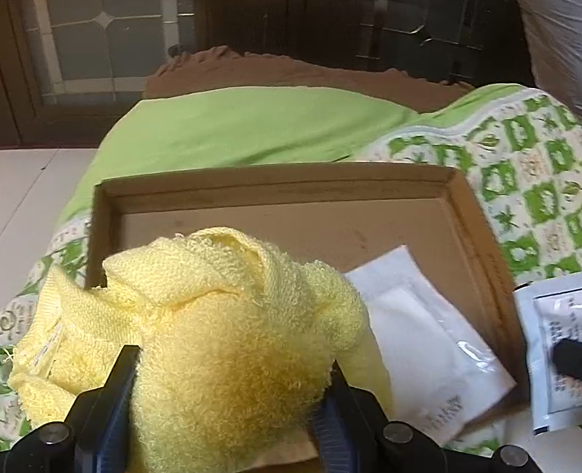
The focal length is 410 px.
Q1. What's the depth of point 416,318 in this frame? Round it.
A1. It's 0.24m away.

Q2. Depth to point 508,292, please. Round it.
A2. Depth: 0.25m.

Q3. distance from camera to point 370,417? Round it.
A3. 0.08m.

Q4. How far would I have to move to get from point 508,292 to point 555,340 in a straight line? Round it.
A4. Close to 0.09m.

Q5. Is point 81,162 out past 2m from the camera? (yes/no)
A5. no

